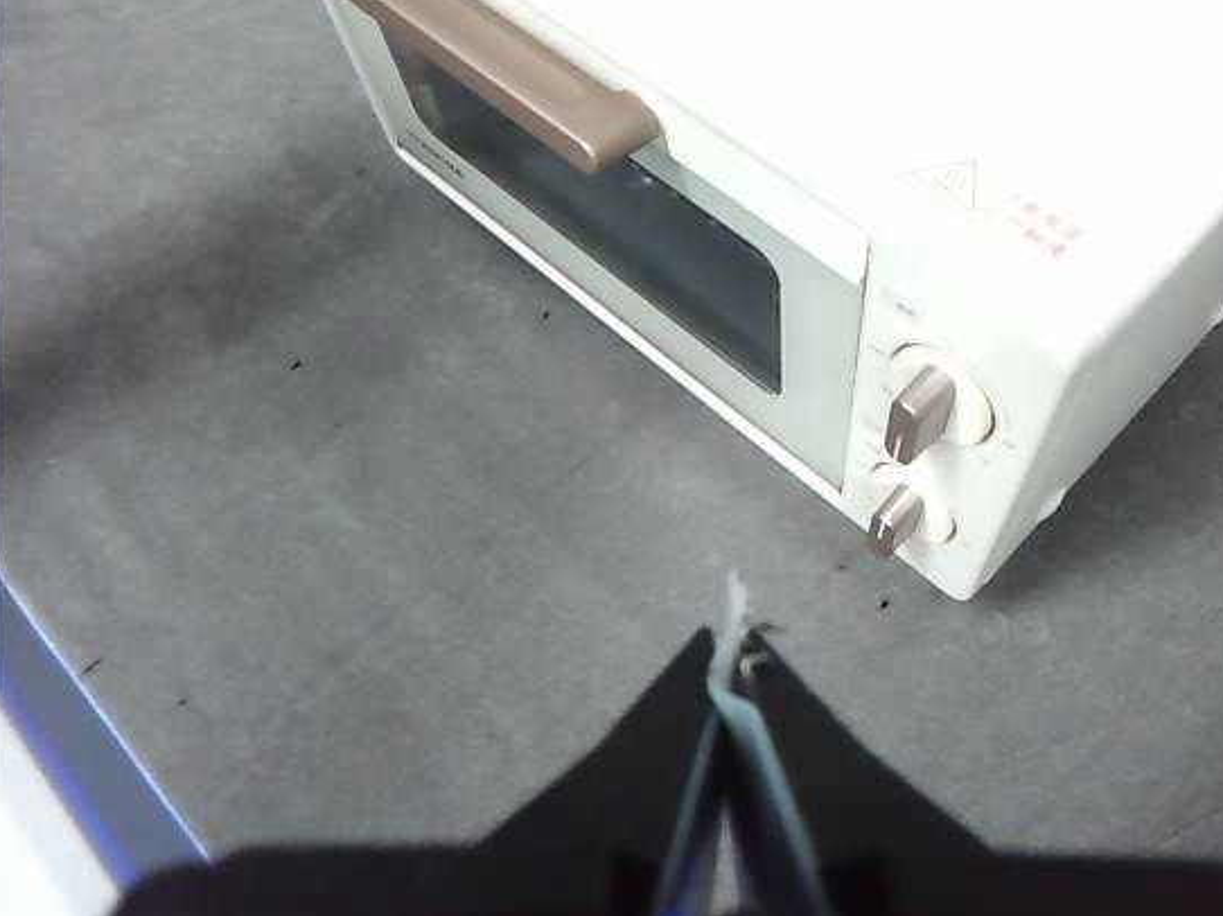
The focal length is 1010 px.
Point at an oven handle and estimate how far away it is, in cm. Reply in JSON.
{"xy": [585, 120], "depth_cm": 30.1}
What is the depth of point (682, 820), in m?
0.085
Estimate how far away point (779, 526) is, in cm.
44.7
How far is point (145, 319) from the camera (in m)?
0.507
